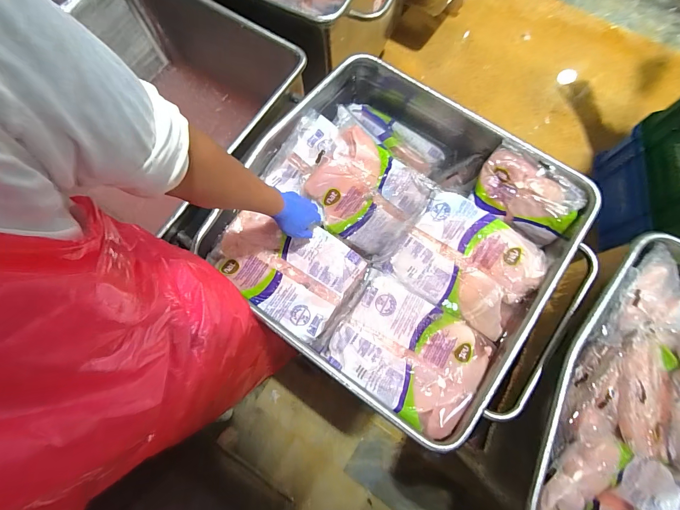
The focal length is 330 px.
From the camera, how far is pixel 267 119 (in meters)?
0.885

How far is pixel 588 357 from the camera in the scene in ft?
2.284

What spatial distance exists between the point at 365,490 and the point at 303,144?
1185 millimetres

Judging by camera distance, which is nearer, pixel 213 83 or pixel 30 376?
pixel 30 376

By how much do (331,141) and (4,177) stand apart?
64.6cm

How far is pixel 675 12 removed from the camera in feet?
5.462

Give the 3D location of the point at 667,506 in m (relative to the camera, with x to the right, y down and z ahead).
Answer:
(0.582, 0.446, 0.595)

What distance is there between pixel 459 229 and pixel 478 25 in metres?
1.576

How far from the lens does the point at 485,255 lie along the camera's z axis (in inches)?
28.36

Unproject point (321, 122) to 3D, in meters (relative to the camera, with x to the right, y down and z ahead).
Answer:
(-0.042, -0.303, 0.767)

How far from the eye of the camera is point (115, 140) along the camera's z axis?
0.765 feet

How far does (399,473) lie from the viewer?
119.7cm

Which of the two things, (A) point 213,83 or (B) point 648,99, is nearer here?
(A) point 213,83

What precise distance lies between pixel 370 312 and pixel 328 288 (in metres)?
0.104

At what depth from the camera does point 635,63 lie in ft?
5.275

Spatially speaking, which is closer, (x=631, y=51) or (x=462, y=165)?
(x=462, y=165)

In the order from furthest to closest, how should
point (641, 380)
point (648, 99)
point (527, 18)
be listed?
point (527, 18), point (648, 99), point (641, 380)

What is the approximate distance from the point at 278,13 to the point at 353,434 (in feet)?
4.555

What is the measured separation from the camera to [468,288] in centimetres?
73.1

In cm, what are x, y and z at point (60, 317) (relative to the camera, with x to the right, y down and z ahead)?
(-15.0, 3.4, 17.9)

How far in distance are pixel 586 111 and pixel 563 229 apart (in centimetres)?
113.6

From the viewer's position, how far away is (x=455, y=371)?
0.675m

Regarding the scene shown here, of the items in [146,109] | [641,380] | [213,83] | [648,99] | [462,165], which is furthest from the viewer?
[648,99]
